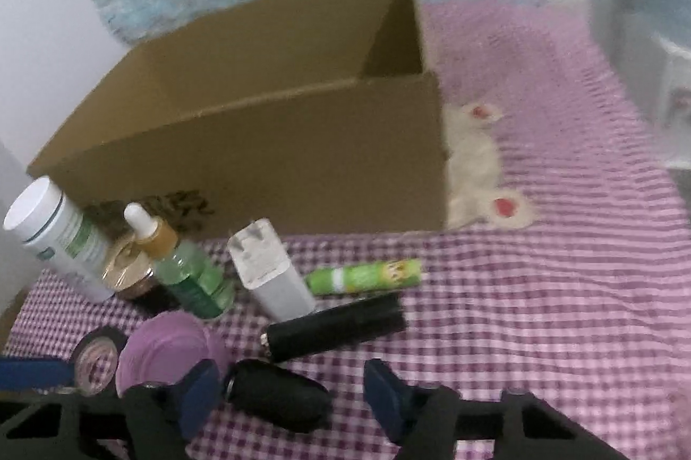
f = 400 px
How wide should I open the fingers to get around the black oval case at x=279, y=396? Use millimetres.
~29 mm

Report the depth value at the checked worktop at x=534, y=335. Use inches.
~7.0 in

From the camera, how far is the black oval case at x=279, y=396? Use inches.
~7.6 in

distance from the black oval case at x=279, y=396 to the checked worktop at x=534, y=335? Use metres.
~0.137 m

